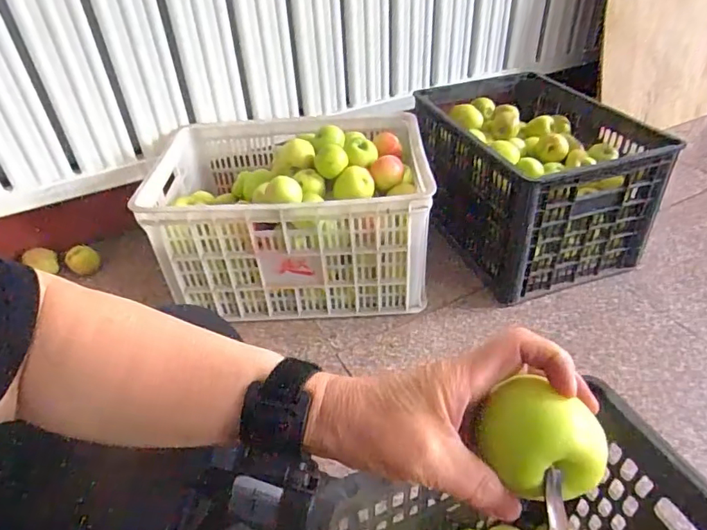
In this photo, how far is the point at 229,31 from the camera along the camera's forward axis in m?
1.265

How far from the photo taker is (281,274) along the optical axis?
0.961m

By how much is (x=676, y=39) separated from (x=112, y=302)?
6.194ft

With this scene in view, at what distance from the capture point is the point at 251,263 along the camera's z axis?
3.101ft

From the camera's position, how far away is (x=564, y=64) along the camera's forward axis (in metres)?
1.733

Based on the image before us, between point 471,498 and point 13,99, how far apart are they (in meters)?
1.161

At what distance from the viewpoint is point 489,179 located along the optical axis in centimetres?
100.7

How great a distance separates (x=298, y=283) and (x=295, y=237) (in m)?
0.115

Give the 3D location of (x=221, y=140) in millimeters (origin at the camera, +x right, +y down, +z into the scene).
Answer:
(-316, -298, 1178)

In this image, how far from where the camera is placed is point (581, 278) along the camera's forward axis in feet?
3.559

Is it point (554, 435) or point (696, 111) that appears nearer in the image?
point (554, 435)

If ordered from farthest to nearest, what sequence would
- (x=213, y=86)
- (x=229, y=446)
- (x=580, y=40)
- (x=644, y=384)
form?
(x=580, y=40), (x=213, y=86), (x=644, y=384), (x=229, y=446)

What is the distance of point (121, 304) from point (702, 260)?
1.251 meters

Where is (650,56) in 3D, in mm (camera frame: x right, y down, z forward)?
(985, -691, 1626)

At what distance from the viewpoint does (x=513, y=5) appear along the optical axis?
70.48 inches

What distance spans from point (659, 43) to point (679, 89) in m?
0.174

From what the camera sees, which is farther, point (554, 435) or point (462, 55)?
point (462, 55)

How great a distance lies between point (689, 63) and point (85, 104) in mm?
1794

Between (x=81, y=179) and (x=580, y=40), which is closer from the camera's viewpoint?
(x=81, y=179)

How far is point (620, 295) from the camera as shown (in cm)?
104.5

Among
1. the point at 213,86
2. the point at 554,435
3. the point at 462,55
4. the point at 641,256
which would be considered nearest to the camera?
the point at 554,435

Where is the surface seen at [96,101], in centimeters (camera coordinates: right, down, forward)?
(-57.7, -36.7, 110.2)

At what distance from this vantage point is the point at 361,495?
445 millimetres
